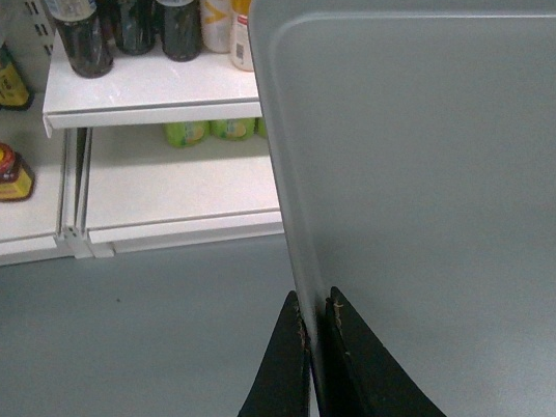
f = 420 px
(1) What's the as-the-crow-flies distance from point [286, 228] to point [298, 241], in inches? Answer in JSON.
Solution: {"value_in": 0.2}
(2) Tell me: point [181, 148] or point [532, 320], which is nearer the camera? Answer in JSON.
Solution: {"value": "point [532, 320]"}
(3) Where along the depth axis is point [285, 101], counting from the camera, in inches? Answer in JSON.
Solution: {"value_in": 5.5}
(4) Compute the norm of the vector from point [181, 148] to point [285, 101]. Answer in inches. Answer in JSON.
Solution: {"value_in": 33.3}
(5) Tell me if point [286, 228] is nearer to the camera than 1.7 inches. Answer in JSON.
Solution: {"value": false}
